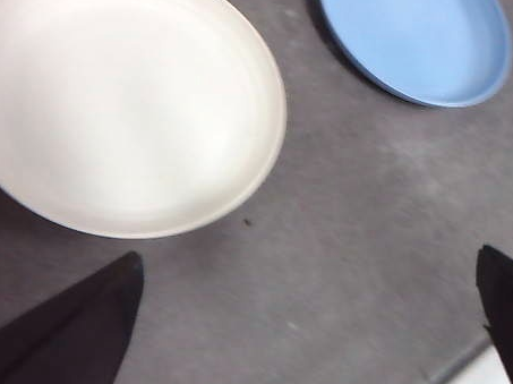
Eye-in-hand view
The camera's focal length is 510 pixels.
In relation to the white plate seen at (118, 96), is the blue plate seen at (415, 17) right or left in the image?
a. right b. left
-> a. right
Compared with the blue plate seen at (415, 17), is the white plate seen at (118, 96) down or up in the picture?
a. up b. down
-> b. down
